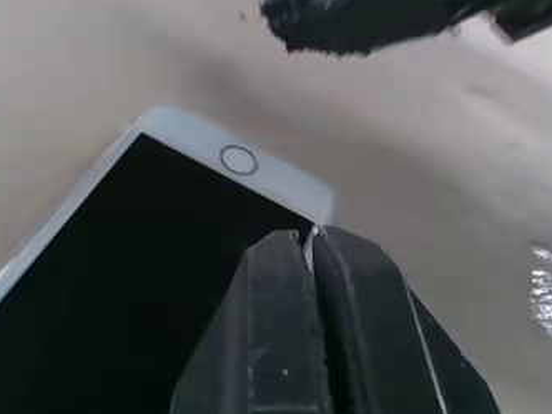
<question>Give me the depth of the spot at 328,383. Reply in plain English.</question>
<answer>The spot at 328,383 sits 0.063 meters from the camera.</answer>
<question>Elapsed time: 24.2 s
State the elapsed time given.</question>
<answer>The elapsed time is 24.2 s.</answer>
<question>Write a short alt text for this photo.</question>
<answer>Dark gripper fingers reach the corner of a white smartphone with a black screen on a pale surface.</answer>
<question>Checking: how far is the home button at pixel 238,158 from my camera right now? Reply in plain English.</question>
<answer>The photo places the home button at pixel 238,158 at a depth of 0.170 meters.</answer>
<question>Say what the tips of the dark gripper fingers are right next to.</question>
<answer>A corner of the phone</answer>
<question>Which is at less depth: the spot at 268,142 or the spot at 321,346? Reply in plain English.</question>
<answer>Between the spot at 268,142 and the spot at 321,346, the one that comes first in depth is the spot at 321,346.</answer>
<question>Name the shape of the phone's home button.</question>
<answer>Round</answer>
